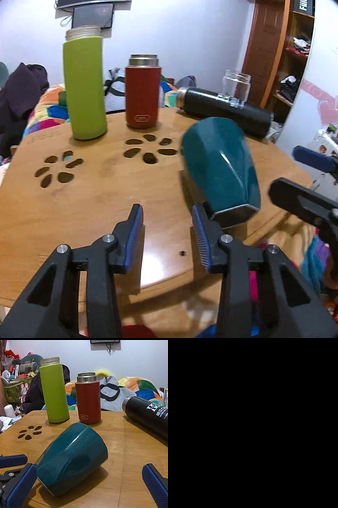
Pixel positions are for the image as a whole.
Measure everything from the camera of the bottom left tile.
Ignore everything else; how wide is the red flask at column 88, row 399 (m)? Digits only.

0.059

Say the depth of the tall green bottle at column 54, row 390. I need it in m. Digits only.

0.305

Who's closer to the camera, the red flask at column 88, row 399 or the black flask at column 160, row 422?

black flask

